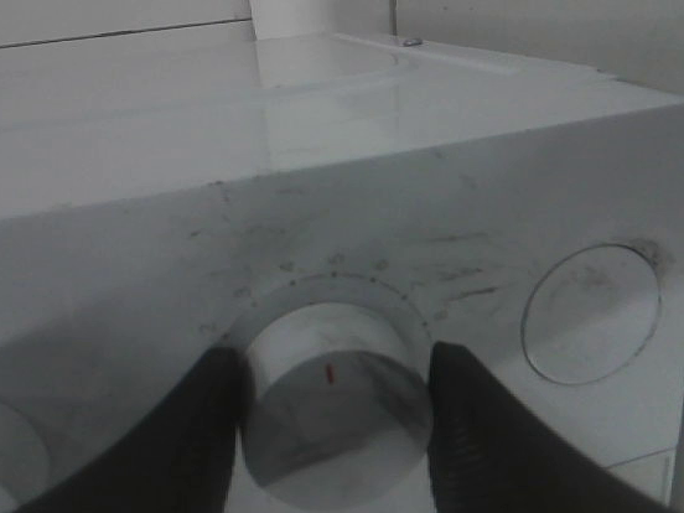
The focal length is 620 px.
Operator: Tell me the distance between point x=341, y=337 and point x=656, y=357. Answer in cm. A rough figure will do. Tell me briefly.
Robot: A straight line from point x=341, y=337 to point x=656, y=357 would be 9 centimetres long.
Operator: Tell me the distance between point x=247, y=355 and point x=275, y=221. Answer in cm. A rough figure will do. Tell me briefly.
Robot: A straight line from point x=247, y=355 to point x=275, y=221 would be 3 centimetres long.
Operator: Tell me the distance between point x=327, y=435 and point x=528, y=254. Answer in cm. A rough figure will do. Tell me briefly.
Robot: A straight line from point x=327, y=435 to point x=528, y=254 would be 6 centimetres long.
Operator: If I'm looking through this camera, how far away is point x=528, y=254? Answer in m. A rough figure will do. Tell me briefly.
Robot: The distance from the camera to point x=528, y=254 is 0.13 metres.
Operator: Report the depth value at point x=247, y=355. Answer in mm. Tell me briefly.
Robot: From the lens, point x=247, y=355 is about 119 millimetres away.
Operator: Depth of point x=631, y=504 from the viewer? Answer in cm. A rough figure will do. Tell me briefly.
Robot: Measured from the camera, point x=631, y=504 is 7 centimetres away.
